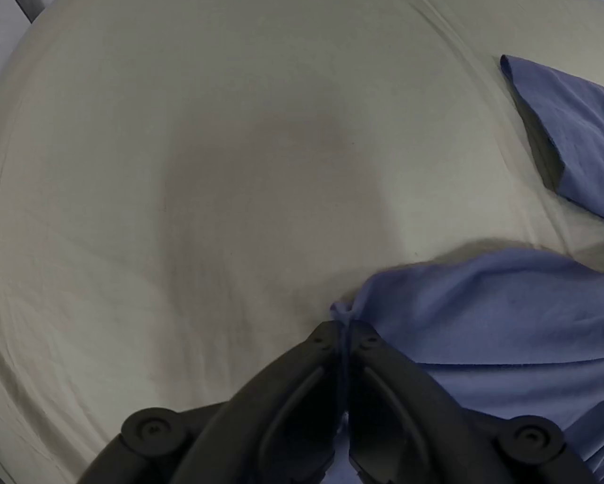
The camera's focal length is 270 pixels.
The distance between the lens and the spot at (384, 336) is 11 cm.
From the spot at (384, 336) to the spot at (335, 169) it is 8 cm.
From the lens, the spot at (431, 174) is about 13 cm away.
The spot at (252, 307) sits 12 cm from the camera.
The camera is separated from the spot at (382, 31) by 15 cm.
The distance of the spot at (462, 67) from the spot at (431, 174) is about 10 cm.
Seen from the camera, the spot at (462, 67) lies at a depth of 14 cm.
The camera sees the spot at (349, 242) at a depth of 13 cm.
